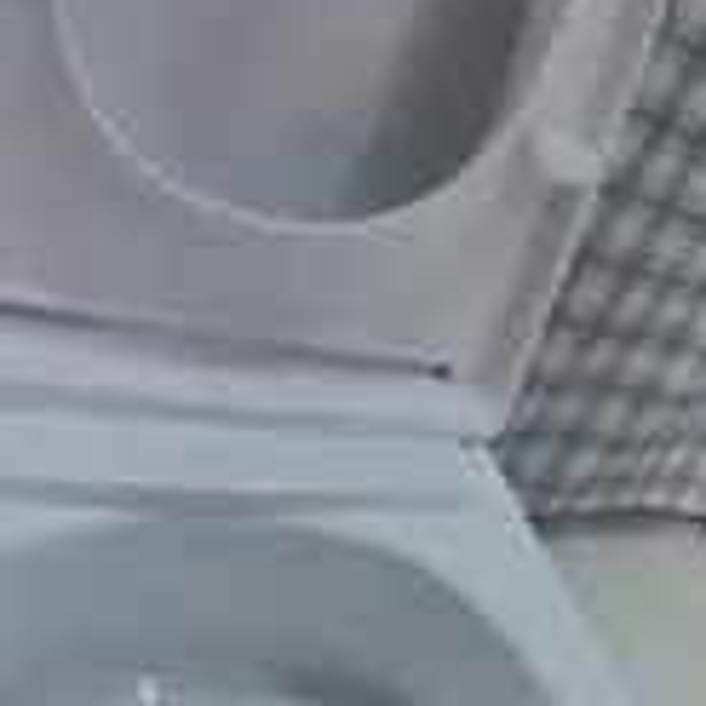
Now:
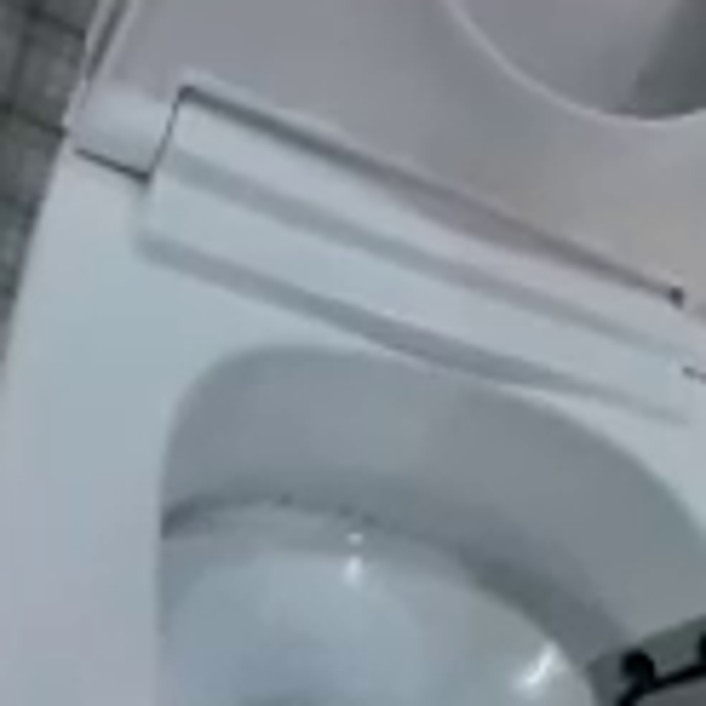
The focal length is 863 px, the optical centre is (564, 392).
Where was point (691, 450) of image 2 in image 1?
[477, 533]
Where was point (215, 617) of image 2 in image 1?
out of view
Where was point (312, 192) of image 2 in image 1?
[26, 365]
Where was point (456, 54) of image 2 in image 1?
[146, 195]
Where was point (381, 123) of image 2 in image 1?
[86, 275]
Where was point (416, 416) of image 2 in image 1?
[183, 565]
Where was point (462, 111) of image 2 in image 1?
[168, 247]
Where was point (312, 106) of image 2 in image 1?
[10, 272]
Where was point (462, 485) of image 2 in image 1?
[249, 614]
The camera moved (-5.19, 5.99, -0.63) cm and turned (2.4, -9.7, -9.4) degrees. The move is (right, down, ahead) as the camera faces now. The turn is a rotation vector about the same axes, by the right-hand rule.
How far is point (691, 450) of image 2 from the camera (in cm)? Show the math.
In image 1: (477, 533)
Lens distortion: small
With the camera's turn undone = (477, 533) rotated by (-2.4, 9.7, 9.4) degrees = (598, 565)
Disparity in y = 565 − 450 = 115 px
Pixels from centre = 565 − 392 = 173 px
Depth = (focal length × move down − pixels from centre × move ahead) ÷ disparity = (863 × 5.99 − 173 × (-0.63)) ÷ 115 = (5169.37 − (-108.99)) ÷ 115 = 5278.36 ÷ 115 = 45.9 cm
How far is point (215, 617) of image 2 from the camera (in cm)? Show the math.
In image 1: out of view, so can't triangulate
Depth by eye ≈ 39.6 cm
